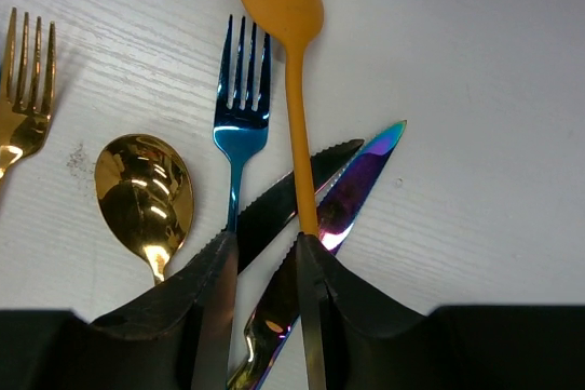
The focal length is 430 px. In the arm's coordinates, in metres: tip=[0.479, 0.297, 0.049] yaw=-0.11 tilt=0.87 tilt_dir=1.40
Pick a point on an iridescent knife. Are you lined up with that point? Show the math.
Iridescent knife: at (274, 317)
Where the gripper would land, going straight down: (261, 232)
Error right in the image ≈ 0.005 m
Error up in the image ≈ -0.037 m
Image right, in the arm's axes = (cos(yaw), sin(yaw)) = (cos(-0.11), sin(-0.11)) = (0.994, -0.110)
Image up, in the arm's axes = (-sin(yaw), cos(yaw)) = (0.110, 0.994)
Move = error right * image right + error up * image up = 0.005 * (0.994, -0.110) + (-0.037) * (0.110, 0.994) = (0.001, -0.037) m
Target = tip + move = (0.479, 0.297) + (0.001, -0.037) = (0.480, 0.260) m
Length of the move = sqrt(0.001^2 + (-0.037)^2) = 0.037 m
Lined up (within 0.02 m)? 0.037 >= 0.02, so no
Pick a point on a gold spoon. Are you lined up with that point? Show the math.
Gold spoon: at (140, 174)
Where the gripper would land, going straight down: (261, 232)
Error right in the image ≈ -0.047 m
Error up in the image ≈ 0.025 m
Image right, in the arm's axes = (cos(yaw), sin(yaw)) = (cos(-0.11), sin(-0.11)) = (0.994, -0.110)
Image up, in the arm's axes = (-sin(yaw), cos(yaw)) = (0.110, 0.994)
Move = error right * image right + error up * image up = -0.047 * (0.994, -0.110) + 0.025 * (0.110, 0.994) = (-0.044, 0.030) m
Target = tip + move = (0.479, 0.297) + (-0.044, 0.030) = (0.435, 0.327) m
Length of the move = sqrt((-0.044)^2 + 0.030^2) = 0.053 m
Lined up (within 0.02 m)? 0.053 >= 0.02, so no
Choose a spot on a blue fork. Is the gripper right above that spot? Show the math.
Blue fork: at (241, 120)
Where the gripper would land, going straight down: (261, 232)
Error right in the image ≈ -0.008 m
Error up in the image ≈ 0.048 m
Image right, in the arm's axes = (cos(yaw), sin(yaw)) = (cos(-0.11), sin(-0.11)) = (0.994, -0.110)
Image up, in the arm's axes = (-sin(yaw), cos(yaw)) = (0.110, 0.994)
Move = error right * image right + error up * image up = -0.008 * (0.994, -0.110) + 0.048 * (0.110, 0.994) = (-0.003, 0.049) m
Target = tip + move = (0.479, 0.297) + (-0.003, 0.049) = (0.476, 0.346) m
Length of the move = sqrt((-0.003)^2 + 0.049^2) = 0.049 m
Lined up (within 0.02 m)? 0.049 >= 0.02, so no
